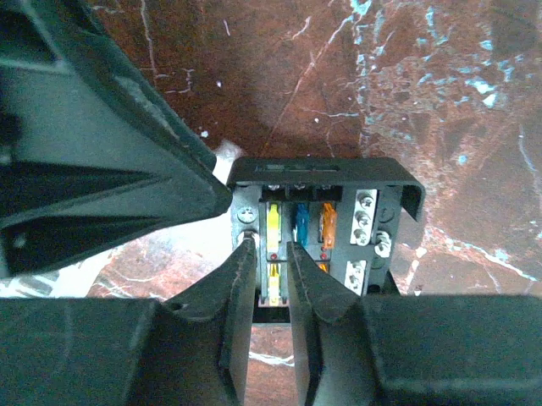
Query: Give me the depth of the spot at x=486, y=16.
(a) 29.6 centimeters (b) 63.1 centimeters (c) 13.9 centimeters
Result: c
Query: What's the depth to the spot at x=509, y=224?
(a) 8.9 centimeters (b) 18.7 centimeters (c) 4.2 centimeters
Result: b
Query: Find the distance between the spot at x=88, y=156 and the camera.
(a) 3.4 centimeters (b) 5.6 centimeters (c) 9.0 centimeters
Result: c
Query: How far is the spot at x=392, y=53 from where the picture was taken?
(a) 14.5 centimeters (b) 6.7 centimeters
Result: a
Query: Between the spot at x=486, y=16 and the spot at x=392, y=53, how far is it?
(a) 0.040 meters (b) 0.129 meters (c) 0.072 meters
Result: a
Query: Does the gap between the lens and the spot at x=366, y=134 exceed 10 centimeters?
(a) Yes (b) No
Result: a
